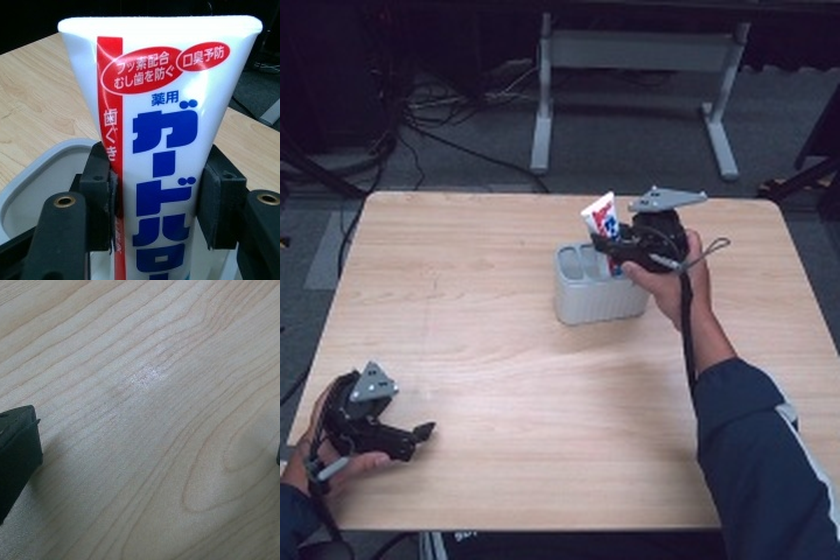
I'd like the distance from the camera to the white toothpaste tube near (x=164, y=145).
A. 7.6 centimeters B. 11.4 centimeters
Answer:
A. 7.6 centimeters
Of the spot at (x=259, y=109) and the spot at (x=69, y=180), which one is farther from the camera?
A. the spot at (x=259, y=109) B. the spot at (x=69, y=180)
Answer:
A. the spot at (x=259, y=109)
Say which is nearer to the lens: the spot at (x=162, y=173) or the spot at (x=43, y=193).
A. the spot at (x=43, y=193) B. the spot at (x=162, y=173)
Answer:
B. the spot at (x=162, y=173)
